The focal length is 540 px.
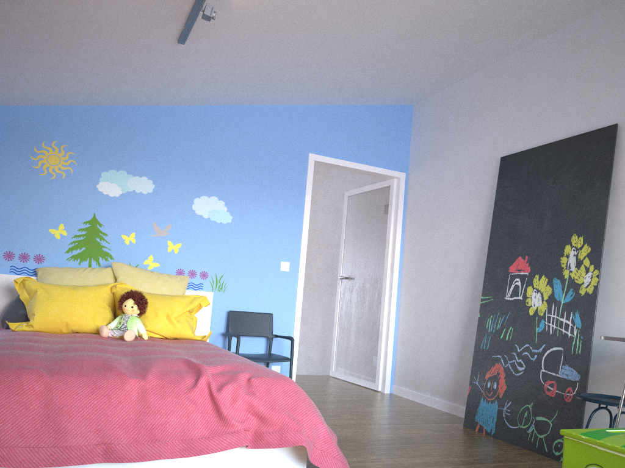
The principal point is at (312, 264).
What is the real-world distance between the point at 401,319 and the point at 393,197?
1196 millimetres

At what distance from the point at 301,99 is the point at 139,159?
147 centimetres

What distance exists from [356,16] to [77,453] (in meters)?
2.66

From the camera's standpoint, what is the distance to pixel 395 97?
4982 millimetres

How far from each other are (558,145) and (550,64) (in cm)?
65

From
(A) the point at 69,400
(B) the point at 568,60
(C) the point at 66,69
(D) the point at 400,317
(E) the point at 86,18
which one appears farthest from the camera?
(D) the point at 400,317

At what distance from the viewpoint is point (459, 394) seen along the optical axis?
4279 mm

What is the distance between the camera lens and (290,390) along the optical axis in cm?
246

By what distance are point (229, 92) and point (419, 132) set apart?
1938 mm

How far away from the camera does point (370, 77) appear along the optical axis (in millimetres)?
4289

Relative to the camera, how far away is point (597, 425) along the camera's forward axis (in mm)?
3170

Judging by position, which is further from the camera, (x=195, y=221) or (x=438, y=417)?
(x=195, y=221)

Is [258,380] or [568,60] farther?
[568,60]

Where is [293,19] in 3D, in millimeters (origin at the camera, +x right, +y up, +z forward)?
(-106, 1386, 3067)

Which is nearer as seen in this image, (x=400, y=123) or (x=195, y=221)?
(x=195, y=221)

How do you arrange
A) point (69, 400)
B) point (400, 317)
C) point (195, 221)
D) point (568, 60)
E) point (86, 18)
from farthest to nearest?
point (400, 317) > point (195, 221) > point (568, 60) > point (86, 18) > point (69, 400)

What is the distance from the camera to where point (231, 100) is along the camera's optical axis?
4441 mm

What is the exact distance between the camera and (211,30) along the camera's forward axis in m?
3.07

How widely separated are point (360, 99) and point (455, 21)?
5.26 ft

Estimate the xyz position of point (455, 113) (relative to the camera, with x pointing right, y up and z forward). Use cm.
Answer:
(125, 132, 473)

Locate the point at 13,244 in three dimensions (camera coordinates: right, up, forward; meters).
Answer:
(-2.15, 0.14, 3.88)

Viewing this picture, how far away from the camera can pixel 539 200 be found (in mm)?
3655

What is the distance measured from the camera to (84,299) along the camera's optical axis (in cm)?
345
